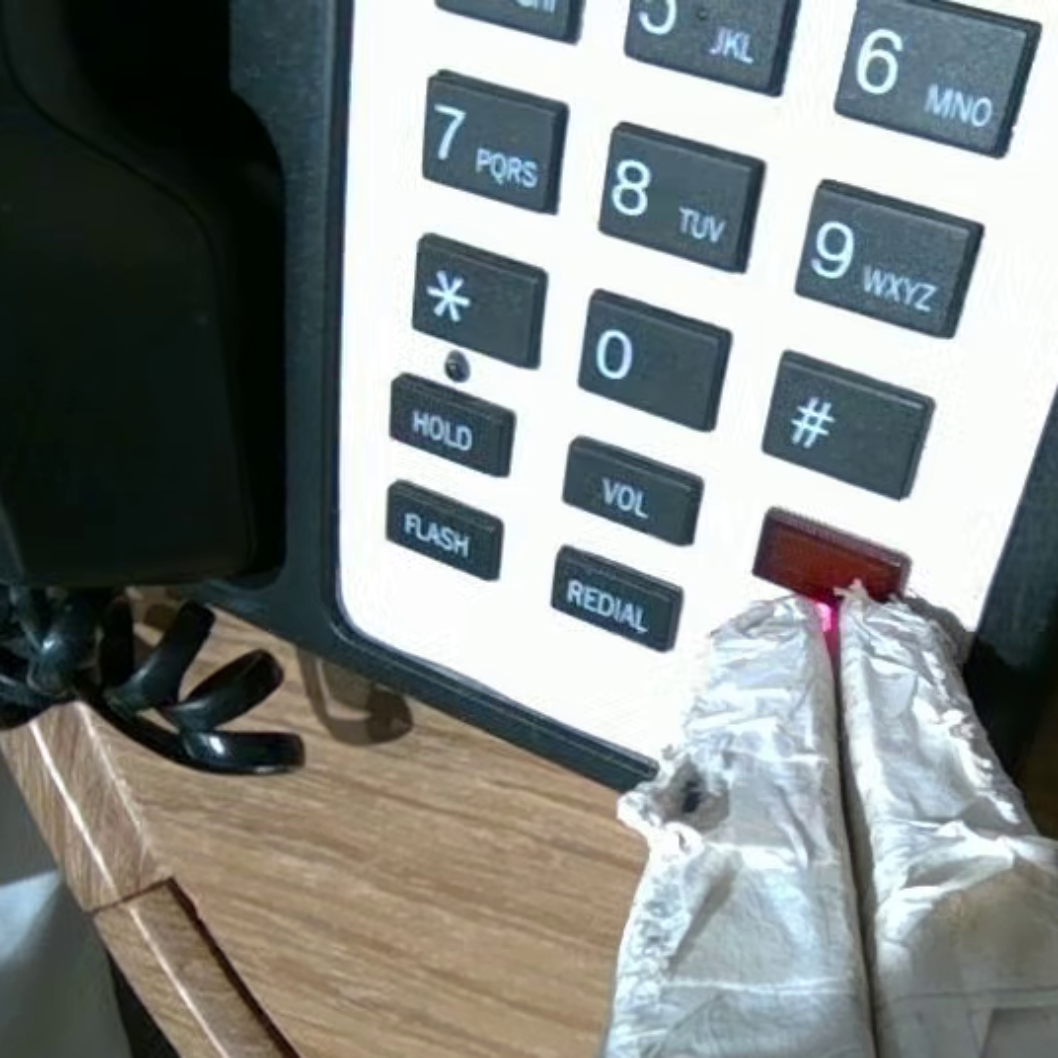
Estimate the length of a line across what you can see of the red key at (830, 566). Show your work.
Actual span ≈ 1.5 cm
Endpoints: (759, 540), (902, 593)
Apparent span = √((902 − 759)² + (593 − 540)²) = 153 px
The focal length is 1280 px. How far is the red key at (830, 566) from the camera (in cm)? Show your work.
Depth = focal length × actual span ÷ apparent span = 1280 × 1.5 ÷ 153 = 12.5 cm
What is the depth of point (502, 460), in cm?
13.1
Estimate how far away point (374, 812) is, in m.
0.200
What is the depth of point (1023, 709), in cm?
12.2
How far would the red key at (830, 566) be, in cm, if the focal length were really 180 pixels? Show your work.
Depth = focal length × actual span ÷ apparent span = 180 × 1.5 ÷ 153 = 1.8 cm
